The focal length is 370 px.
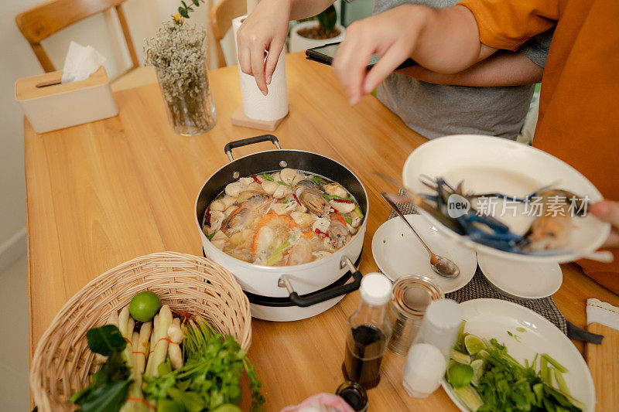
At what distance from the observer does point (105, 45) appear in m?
2.56

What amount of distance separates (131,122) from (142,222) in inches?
23.2

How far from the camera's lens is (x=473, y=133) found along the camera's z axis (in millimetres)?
1327

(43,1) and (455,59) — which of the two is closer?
(455,59)

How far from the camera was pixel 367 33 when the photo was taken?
71cm

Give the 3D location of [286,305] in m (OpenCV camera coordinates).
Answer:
(-0.05, 0.21, 0.76)

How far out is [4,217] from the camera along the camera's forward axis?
7.16ft

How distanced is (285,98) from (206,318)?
913 millimetres

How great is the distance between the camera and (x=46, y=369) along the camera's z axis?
632 millimetres

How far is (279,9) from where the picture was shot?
1.01 metres

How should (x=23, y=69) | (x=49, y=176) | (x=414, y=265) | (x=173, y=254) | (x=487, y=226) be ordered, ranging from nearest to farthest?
(x=487, y=226) → (x=173, y=254) → (x=414, y=265) → (x=49, y=176) → (x=23, y=69)

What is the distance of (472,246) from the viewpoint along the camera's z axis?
0.49m

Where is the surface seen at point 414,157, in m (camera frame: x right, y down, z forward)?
(0.18, -0.08, 0.63)

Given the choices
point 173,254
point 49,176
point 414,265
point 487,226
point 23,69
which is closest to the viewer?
point 487,226

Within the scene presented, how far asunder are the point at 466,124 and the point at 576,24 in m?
0.50

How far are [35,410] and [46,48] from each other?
2.31m

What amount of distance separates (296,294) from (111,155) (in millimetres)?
1013

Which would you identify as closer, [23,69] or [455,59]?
[455,59]

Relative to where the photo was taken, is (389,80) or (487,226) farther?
(389,80)

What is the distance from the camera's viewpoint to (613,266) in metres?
0.86

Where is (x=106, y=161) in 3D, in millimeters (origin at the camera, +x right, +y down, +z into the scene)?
(-725, -160, 1309)

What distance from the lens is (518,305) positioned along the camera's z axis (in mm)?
776

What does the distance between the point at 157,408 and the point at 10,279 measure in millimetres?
2240
